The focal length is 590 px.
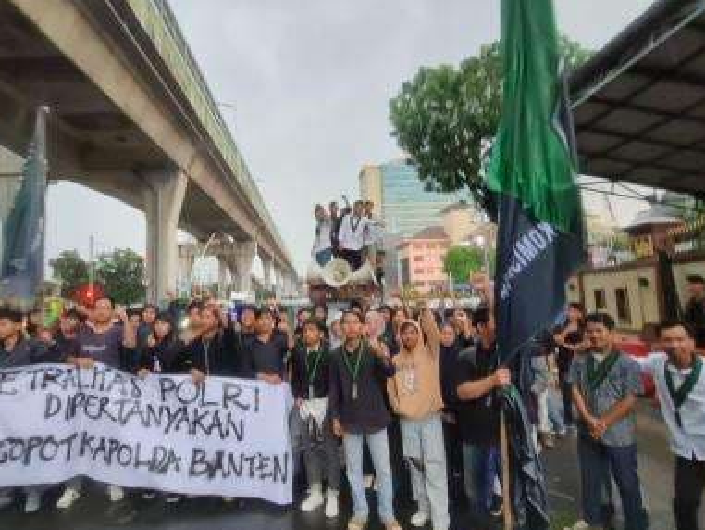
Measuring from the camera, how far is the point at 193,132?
76.4ft

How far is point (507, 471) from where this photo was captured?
137 inches

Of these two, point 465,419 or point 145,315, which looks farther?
point 145,315

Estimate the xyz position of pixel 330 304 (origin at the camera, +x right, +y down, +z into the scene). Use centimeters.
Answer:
(-34, 57, 855)

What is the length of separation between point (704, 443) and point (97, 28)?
598 inches

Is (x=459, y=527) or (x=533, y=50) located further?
(x=459, y=527)

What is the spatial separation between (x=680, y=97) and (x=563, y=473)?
19.2 ft

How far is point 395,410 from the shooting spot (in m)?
4.71

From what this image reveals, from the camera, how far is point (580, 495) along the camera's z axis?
5.62m

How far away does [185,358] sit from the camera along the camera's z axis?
5.60 meters

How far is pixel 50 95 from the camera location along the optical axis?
16.8 metres

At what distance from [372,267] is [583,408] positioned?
4.38m

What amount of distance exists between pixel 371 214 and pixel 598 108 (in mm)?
4005

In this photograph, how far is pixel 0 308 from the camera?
654cm

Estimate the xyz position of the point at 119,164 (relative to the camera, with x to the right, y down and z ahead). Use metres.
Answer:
(-10.00, -4.32, 24.38)

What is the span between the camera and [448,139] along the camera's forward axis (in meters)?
19.0

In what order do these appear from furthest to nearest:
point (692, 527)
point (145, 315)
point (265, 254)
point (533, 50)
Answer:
point (265, 254) → point (145, 315) → point (692, 527) → point (533, 50)

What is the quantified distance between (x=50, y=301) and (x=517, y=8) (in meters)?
27.9

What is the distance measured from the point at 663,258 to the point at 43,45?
14.9m

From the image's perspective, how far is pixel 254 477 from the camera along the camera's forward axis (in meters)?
5.17

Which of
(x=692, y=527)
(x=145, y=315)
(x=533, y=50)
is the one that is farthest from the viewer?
(x=145, y=315)

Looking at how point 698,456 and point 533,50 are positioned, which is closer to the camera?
point 533,50

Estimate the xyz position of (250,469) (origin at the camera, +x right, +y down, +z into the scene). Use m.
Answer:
(-0.90, 1.79, 5.18)
